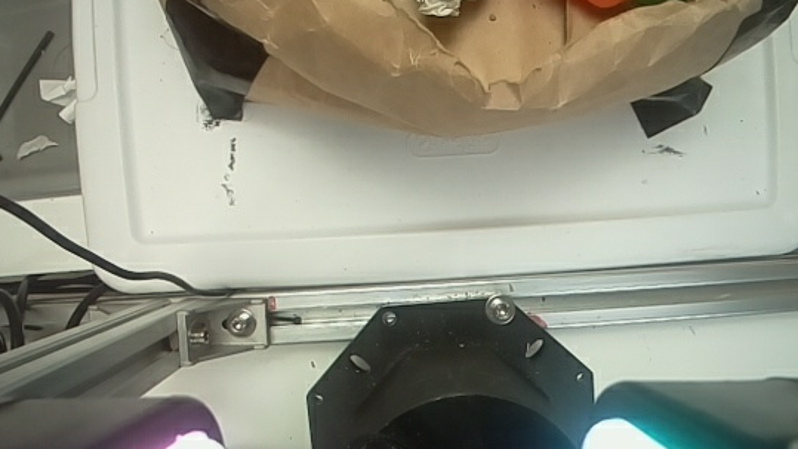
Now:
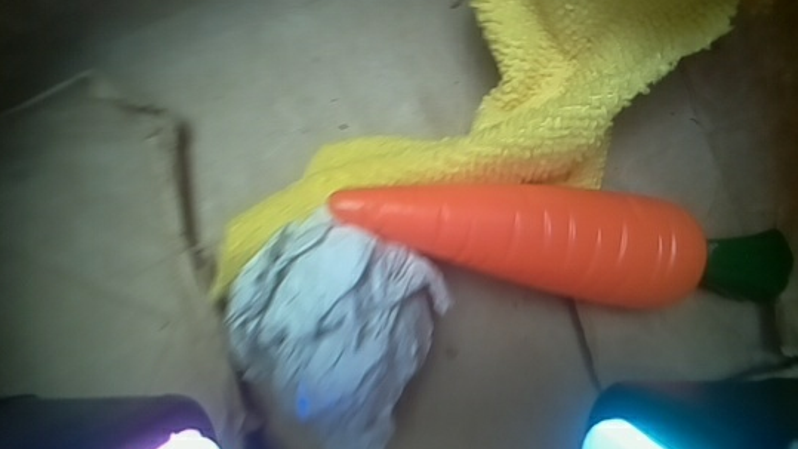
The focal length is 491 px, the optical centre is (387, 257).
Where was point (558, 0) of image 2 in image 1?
out of view
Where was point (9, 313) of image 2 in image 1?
out of view
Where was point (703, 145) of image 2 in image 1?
out of view
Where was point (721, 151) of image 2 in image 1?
out of view
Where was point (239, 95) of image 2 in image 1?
out of view
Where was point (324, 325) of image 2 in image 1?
out of view
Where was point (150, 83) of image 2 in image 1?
out of view
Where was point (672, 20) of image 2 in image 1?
out of view
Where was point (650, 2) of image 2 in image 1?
out of view
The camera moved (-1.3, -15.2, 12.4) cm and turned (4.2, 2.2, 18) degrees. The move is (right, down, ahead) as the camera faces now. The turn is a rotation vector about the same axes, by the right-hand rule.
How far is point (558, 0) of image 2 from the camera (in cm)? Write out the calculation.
Match in image 1: out of view, so can't triangulate
Depth ≈ 10.6 cm
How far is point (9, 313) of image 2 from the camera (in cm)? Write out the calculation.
Match in image 1: out of view, so can't triangulate
Depth ≈ 13.7 cm
